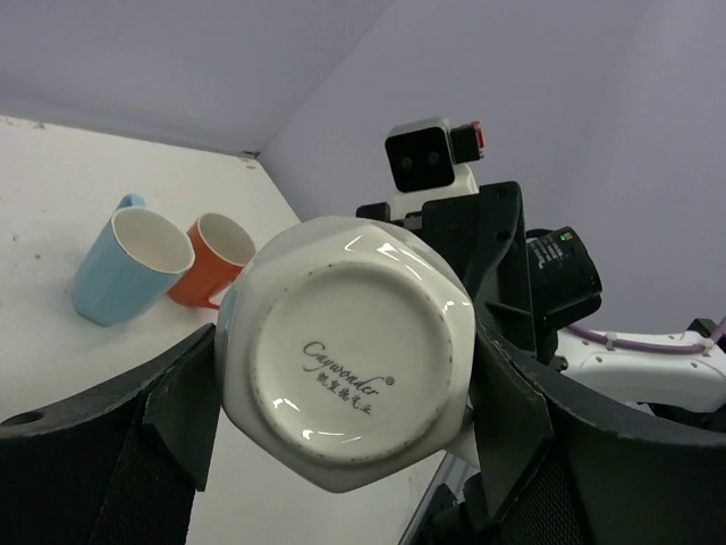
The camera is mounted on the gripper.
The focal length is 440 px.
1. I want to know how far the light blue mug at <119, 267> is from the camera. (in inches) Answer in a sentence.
The light blue mug at <119, 267> appears at a camera distance of 15.5 inches.
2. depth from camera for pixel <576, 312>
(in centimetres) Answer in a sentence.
From the viewpoint of this photo, pixel <576, 312> is 32.5 centimetres away.
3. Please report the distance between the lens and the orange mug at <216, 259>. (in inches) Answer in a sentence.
The camera is separated from the orange mug at <216, 259> by 19.6 inches.
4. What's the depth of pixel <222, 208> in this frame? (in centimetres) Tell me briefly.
Pixel <222, 208> appears at a camera distance of 74.1 centimetres.
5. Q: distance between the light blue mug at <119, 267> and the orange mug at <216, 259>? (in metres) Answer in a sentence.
The 3D distance between the light blue mug at <119, 267> and the orange mug at <216, 259> comes to 0.117 metres.
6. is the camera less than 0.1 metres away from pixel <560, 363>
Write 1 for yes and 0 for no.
0
